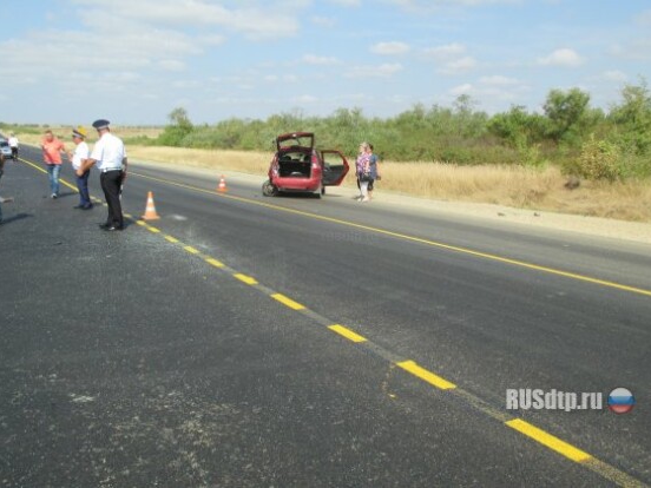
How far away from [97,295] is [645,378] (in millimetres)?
5551

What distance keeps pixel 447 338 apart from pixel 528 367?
0.82 meters

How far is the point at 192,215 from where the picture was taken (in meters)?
13.9

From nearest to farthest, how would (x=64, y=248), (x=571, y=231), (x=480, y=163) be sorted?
(x=64, y=248) < (x=571, y=231) < (x=480, y=163)

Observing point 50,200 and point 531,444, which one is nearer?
point 531,444

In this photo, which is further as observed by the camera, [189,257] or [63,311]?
[189,257]

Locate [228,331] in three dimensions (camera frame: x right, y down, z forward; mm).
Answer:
(-908, 820, 5333)

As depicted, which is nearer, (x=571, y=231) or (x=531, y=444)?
(x=531, y=444)

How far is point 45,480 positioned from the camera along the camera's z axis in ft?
9.75

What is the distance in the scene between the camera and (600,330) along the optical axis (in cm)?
560

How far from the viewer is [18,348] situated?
486 cm

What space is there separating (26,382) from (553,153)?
1565 inches

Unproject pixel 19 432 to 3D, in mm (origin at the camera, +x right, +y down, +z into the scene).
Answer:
(-1861, 1144, 3454)

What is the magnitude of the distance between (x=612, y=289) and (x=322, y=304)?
12.8ft

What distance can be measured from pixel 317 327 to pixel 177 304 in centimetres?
170

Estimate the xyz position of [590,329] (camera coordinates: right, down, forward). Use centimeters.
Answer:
(258, 83, 564)

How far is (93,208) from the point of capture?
14.7 meters

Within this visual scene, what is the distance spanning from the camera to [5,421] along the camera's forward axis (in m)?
3.58

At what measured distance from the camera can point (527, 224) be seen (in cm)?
1507

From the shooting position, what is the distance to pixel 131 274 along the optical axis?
7680 mm

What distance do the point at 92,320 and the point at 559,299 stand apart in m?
5.19

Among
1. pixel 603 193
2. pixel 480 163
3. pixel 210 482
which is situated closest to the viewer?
pixel 210 482

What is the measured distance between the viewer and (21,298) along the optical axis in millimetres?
6428
